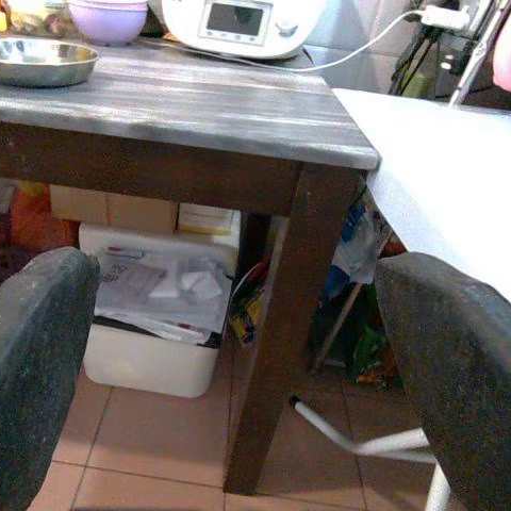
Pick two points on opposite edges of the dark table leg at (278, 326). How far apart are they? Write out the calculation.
Real size ≈ 6.7 cm
Endpoints: (261, 322), (307, 335)
Size in the image = √((307 - 261)² + (335 - 322)²) = 48 px
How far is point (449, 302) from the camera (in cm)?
7.4
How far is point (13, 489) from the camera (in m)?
0.064
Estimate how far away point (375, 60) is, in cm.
102.1
